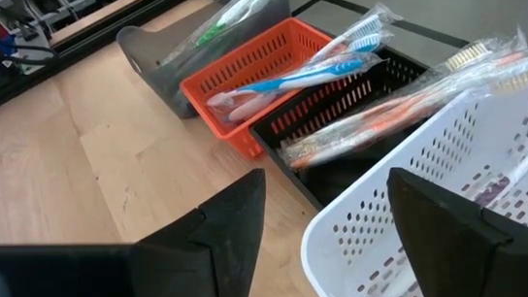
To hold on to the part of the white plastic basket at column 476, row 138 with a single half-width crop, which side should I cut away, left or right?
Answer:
left
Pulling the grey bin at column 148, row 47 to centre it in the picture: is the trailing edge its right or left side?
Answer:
left
